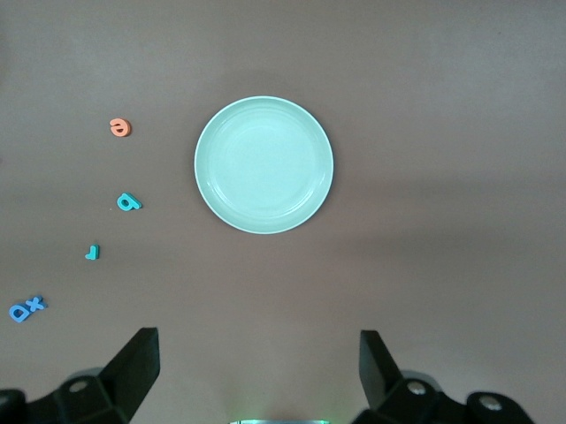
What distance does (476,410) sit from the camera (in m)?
0.09

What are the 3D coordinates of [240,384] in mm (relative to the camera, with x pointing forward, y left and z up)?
(629, 84, -317)

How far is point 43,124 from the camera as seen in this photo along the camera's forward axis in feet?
1.62

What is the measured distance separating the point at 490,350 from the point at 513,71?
1.526 ft

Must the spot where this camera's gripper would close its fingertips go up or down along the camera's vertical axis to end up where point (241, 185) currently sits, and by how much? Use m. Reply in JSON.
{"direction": "up", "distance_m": 0.101}

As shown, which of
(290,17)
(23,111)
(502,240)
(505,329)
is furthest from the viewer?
(505,329)

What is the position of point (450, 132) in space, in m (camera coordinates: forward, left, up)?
(0.497, -0.241, 0.118)

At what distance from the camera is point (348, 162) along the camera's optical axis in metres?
0.51

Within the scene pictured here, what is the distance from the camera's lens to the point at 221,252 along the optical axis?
0.55 m

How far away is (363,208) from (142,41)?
15.49 inches

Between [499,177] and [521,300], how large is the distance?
0.23 meters

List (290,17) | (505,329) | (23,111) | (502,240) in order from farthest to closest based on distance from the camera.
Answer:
1. (505,329)
2. (502,240)
3. (23,111)
4. (290,17)

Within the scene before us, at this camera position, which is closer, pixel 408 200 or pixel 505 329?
pixel 408 200

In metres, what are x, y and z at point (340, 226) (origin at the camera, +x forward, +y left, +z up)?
(0.538, -0.087, -0.021)

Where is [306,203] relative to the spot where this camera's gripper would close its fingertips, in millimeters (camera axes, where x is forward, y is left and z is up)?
(351, -43, 74)

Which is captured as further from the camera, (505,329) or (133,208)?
(505,329)

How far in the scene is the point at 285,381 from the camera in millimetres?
627

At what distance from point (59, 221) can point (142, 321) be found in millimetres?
214

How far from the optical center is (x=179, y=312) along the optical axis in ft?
1.92

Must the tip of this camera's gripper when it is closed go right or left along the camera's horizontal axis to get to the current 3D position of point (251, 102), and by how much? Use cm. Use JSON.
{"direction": "left", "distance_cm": 3.5}

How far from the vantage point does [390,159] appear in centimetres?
50.8

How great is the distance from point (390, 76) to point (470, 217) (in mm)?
252

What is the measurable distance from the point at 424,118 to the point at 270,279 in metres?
0.34

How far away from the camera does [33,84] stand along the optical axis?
1.567 ft

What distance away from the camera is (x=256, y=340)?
1.971 feet

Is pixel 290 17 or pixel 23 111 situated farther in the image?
pixel 23 111

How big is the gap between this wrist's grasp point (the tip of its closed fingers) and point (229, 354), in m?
0.49
